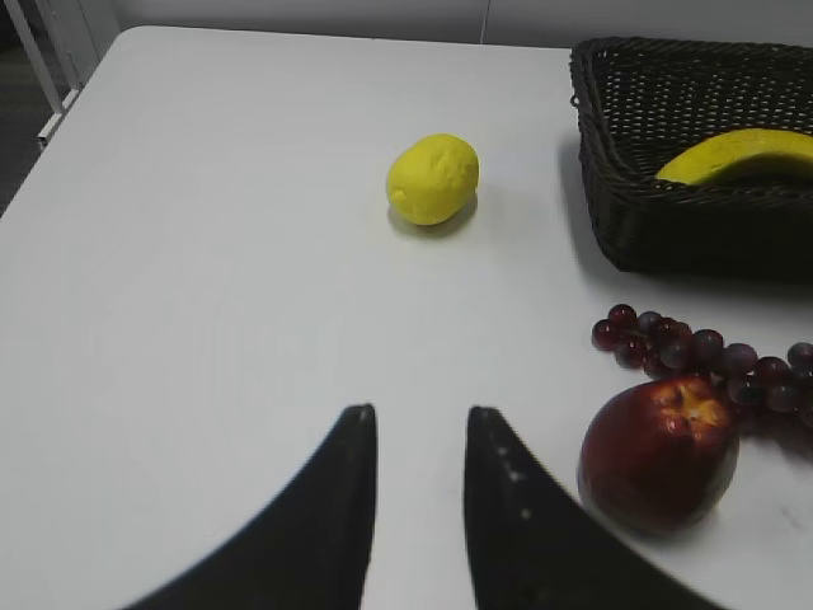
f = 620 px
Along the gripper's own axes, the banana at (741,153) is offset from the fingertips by 0.233 meters right, 0.002 meters up and 0.356 meters forward.
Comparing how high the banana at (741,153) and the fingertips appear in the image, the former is higher.
